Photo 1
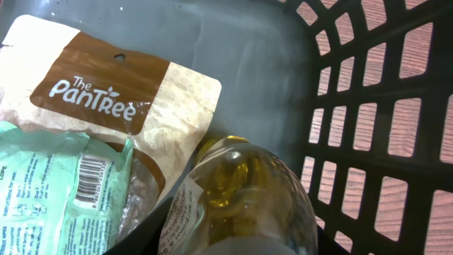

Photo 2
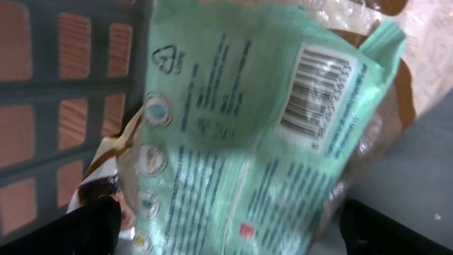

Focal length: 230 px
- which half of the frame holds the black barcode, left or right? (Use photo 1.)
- left
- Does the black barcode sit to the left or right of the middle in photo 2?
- right
